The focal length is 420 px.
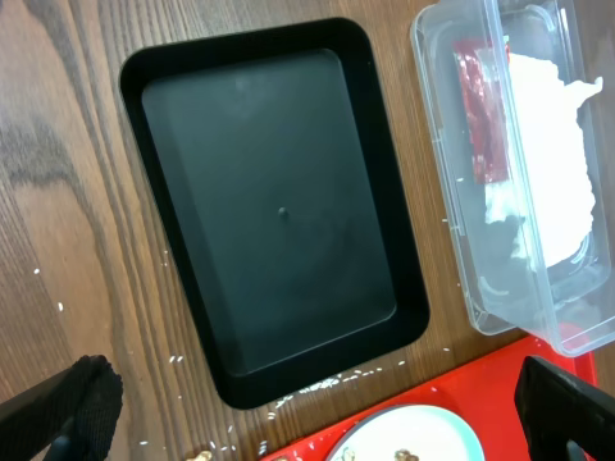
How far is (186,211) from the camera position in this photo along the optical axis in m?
0.33

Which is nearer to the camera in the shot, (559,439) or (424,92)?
(559,439)

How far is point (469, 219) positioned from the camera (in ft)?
1.32

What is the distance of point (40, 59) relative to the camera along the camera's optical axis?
0.974 ft

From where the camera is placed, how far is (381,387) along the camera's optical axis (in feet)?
1.29

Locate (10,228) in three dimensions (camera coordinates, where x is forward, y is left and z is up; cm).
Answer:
(29.9, 21.1, 0.1)

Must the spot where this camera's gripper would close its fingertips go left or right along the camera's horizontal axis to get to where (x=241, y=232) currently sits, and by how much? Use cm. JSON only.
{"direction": "left", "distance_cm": 5.6}

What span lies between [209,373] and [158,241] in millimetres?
117

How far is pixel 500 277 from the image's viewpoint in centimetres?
41.4

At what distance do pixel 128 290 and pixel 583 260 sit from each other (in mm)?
459

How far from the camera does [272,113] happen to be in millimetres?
346

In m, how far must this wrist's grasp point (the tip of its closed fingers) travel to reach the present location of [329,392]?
0.31

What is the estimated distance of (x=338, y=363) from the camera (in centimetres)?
36.9

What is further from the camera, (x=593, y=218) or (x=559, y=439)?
(x=593, y=218)

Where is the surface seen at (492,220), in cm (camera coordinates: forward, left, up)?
(40.2, -18.2, 0.9)

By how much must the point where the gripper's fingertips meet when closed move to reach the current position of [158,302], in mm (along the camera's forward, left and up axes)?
(236, 119, -23)

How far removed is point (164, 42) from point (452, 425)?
1.411 ft

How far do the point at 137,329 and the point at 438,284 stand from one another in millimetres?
274

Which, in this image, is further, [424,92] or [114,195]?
[424,92]

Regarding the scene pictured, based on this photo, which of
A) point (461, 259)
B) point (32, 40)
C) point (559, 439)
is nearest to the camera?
point (559, 439)

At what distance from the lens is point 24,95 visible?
0.971 ft

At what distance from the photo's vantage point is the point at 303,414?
0.37 m

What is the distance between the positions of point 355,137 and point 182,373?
248 millimetres

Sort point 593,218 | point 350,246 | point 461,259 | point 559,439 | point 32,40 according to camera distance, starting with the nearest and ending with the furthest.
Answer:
point 559,439, point 32,40, point 350,246, point 461,259, point 593,218

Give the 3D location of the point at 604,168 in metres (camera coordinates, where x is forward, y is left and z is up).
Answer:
(0.424, -0.311, 0.065)

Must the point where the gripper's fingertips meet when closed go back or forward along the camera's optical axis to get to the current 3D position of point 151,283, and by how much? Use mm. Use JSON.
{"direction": "forward", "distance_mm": 234}

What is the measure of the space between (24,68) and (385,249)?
1.030 feet
